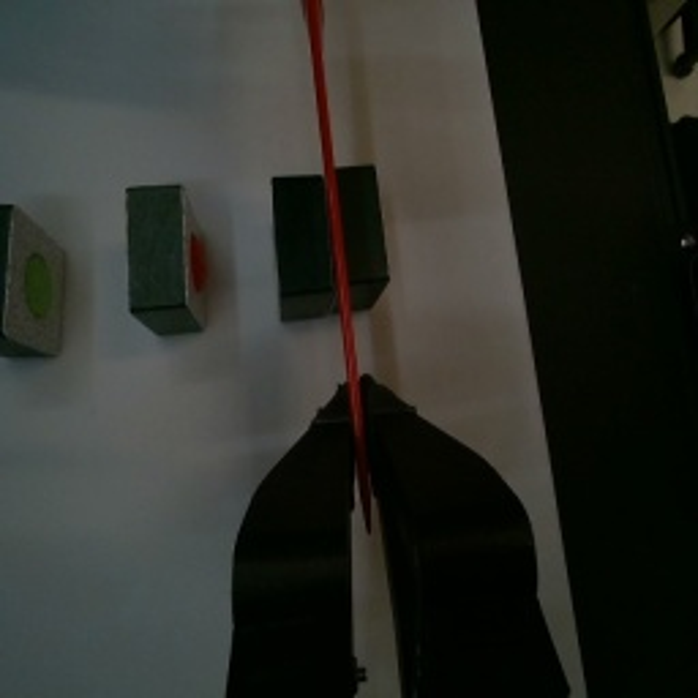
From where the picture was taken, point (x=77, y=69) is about 184 millimeters away.
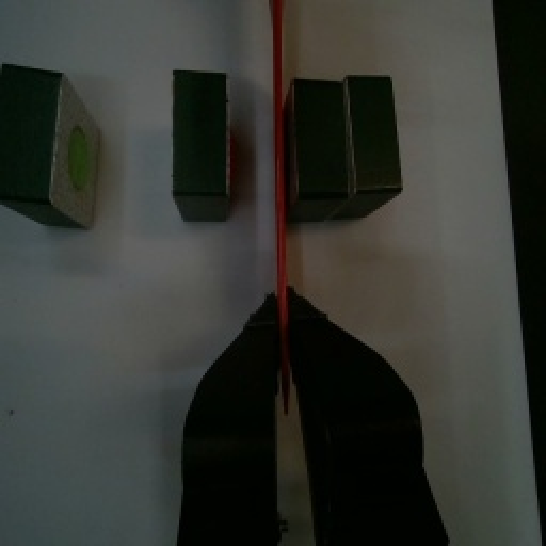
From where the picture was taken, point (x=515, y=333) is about 154 millimeters away.
